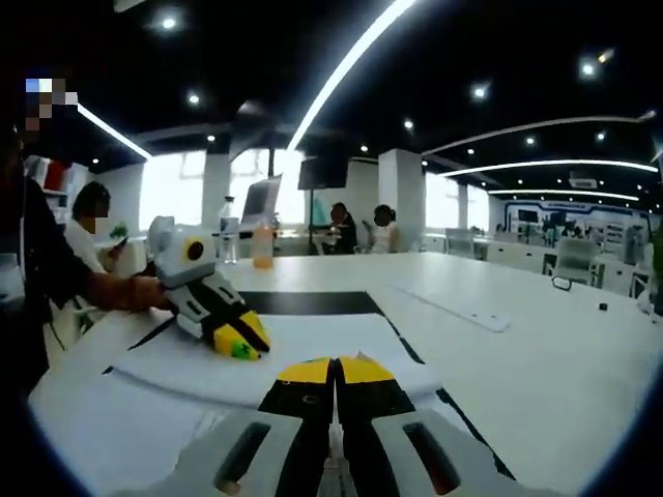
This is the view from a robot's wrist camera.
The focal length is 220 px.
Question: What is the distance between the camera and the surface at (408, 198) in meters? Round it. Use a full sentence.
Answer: From the lens, the surface at (408, 198) is about 4.3 m away.

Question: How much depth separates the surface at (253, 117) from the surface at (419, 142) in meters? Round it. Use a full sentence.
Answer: Subtracting the depth of the surface at (253, 117) from that of the surface at (419, 142) gives 3.0 m.

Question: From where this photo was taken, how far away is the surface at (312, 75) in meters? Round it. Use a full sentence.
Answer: In this image, the depth of the surface at (312, 75) is roughly 2.1 m.

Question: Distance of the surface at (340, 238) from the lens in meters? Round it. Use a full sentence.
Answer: Looking through the camera, the surface at (340, 238) is about 2.6 m away.

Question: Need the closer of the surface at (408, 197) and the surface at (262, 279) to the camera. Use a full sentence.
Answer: Checking the surface at (408, 197) against the surface at (262, 279), the one with less depth is the surface at (262, 279).

